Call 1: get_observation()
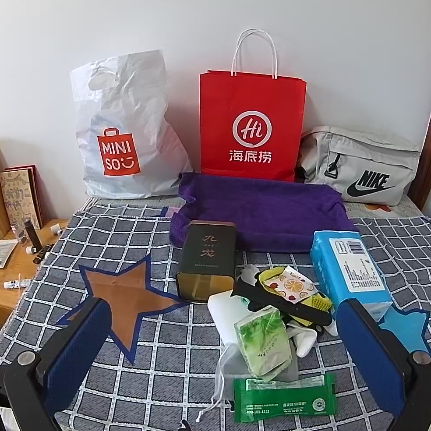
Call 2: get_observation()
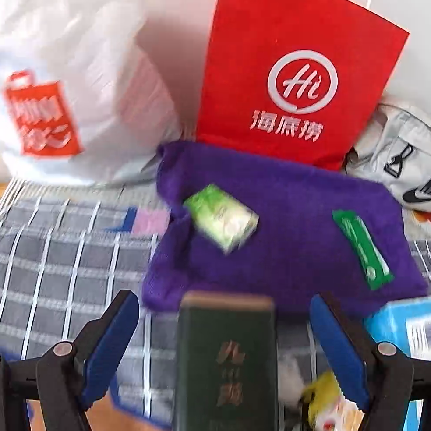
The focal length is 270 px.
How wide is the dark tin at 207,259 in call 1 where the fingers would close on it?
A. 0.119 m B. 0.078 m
B.
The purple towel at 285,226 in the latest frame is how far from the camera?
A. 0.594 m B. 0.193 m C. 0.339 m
C.
